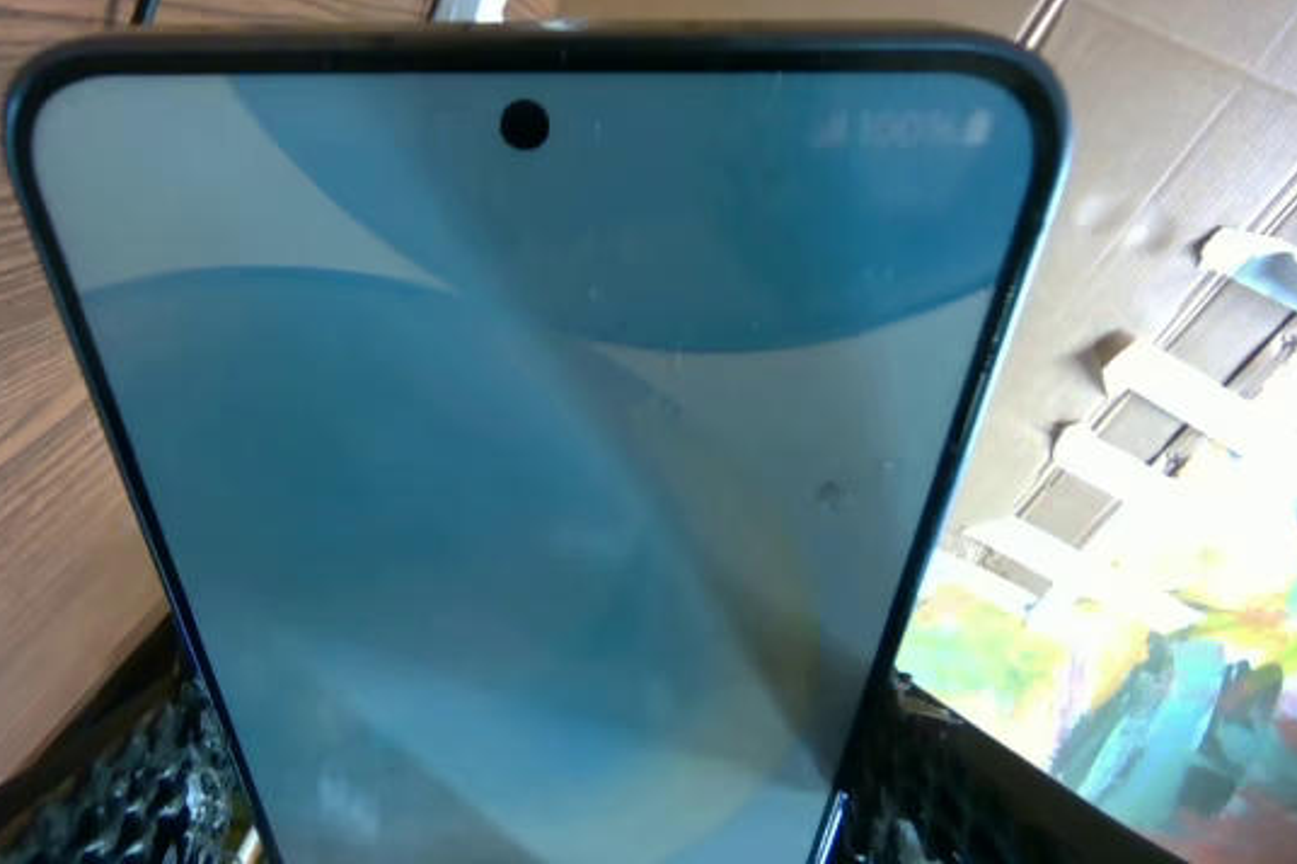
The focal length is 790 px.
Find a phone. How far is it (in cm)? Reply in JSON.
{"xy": [535, 298], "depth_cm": 6.5}
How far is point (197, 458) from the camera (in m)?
0.07
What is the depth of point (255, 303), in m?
0.07
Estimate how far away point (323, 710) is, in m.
0.09
